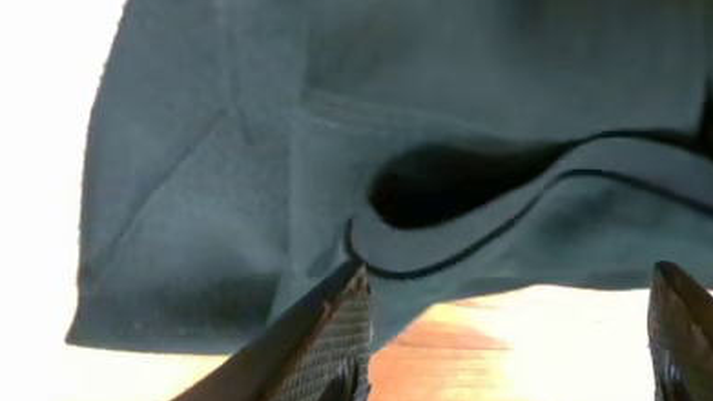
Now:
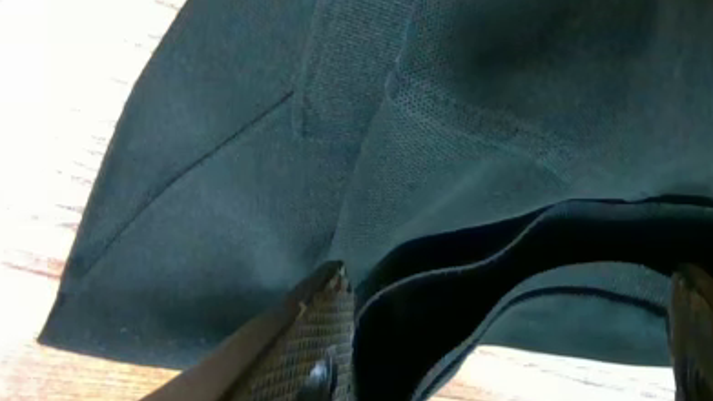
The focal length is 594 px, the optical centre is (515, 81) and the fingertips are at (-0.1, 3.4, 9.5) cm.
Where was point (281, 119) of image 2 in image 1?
[225, 131]
